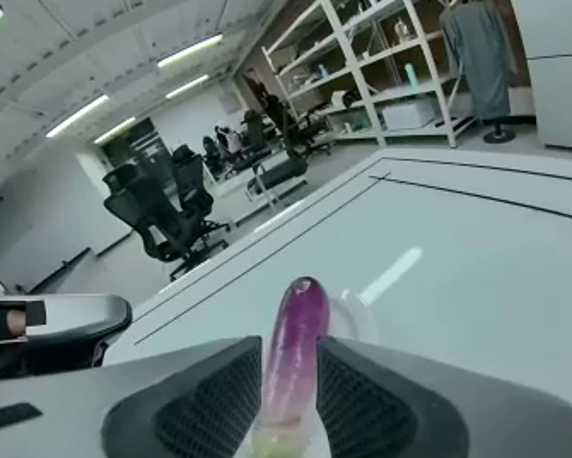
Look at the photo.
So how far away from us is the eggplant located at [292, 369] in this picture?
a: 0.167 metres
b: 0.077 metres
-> a
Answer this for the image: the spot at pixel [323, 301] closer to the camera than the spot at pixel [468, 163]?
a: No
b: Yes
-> b
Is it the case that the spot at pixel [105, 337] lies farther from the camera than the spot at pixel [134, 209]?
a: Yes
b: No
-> b
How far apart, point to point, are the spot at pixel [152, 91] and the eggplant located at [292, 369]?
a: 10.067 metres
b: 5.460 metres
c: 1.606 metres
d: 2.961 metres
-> b
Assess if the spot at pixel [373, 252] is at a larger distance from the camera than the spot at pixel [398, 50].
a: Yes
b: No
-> b
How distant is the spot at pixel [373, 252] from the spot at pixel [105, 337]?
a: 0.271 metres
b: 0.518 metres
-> a
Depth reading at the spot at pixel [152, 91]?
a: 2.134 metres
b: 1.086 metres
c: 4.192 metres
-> c
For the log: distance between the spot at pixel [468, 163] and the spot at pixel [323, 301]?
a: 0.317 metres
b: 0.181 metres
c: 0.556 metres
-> a
